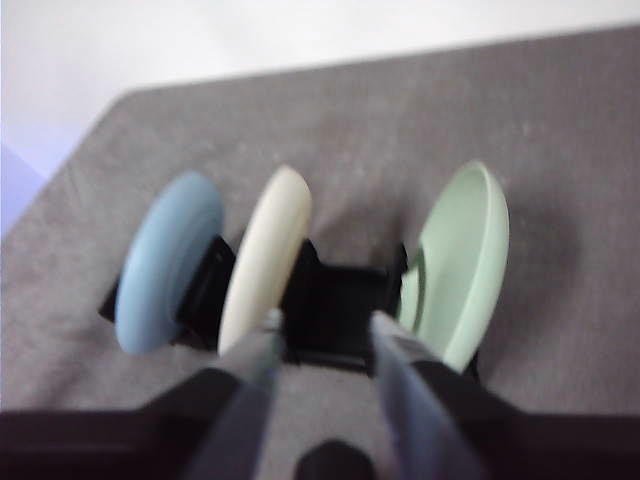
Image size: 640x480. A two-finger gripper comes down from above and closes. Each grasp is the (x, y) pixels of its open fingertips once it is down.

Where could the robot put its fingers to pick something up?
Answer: [[421, 224], [519, 293]]

